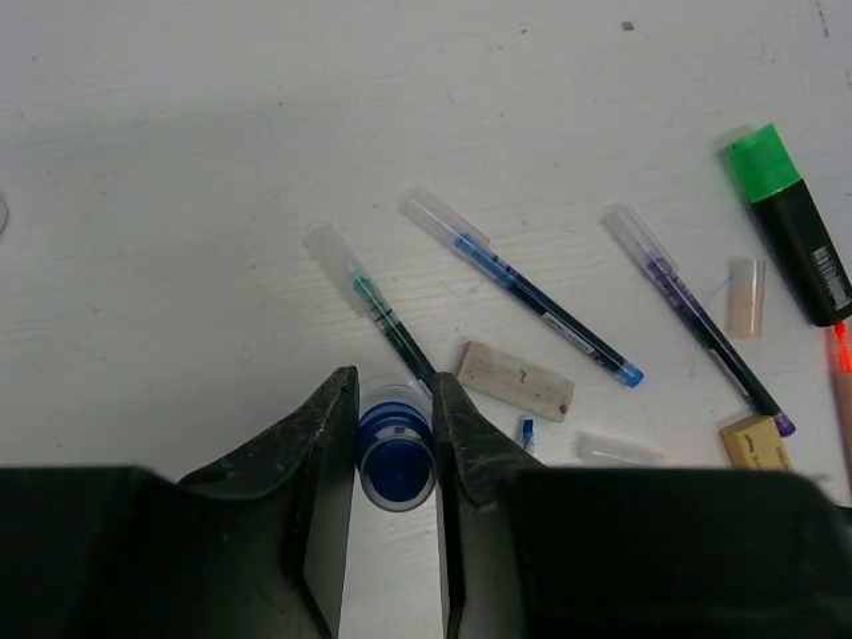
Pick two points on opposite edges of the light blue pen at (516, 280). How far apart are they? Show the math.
Actual span ≈ 14.3 cm
Endpoints: (405, 194), (642, 378)
Span in the image = √((642 − 405)² + (378 − 194)²) = 300 px
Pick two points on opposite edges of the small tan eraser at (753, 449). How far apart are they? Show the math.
Actual span ≈ 2.5 cm
Endpoints: (731, 459), (780, 438)
Span in the image = √((780 − 731)² + (459 − 438)²) = 53 px
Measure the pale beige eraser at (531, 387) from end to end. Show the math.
Actual span ≈ 5.4 cm
Endpoints: (463, 361), (569, 402)
Span in the image = √((569 − 463)² + (402 − 361)²) = 114 px
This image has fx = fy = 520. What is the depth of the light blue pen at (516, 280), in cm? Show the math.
Distance = focal length × actual span ÷ span in the image = 520 × 14.3 ÷ 300 = 24.8 cm
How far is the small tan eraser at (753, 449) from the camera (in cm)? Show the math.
Distance = focal length × actual span ÷ span in the image = 520 × 2.5 ÷ 53 = 24.5 cm
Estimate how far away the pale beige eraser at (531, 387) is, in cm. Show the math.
Distance = focal length × actual span ÷ span in the image = 520 × 5.4 ÷ 114 = 24.6 cm
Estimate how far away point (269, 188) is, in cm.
24.3
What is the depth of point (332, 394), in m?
0.122
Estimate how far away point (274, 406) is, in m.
0.238
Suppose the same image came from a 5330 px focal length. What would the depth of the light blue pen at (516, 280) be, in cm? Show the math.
Distance = focal length × actual span ÷ span in the image = 5330 × 14.3 ÷ 300 = 254.1 cm
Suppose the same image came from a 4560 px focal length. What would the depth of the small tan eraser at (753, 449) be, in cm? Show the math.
Distance = focal length × actual span ÷ span in the image = 4560 × 2.5 ÷ 53 = 215.1 cm
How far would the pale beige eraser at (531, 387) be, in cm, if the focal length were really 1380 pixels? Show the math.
Distance = focal length × actual span ÷ span in the image = 1380 × 5.4 ÷ 114 = 65.4 cm
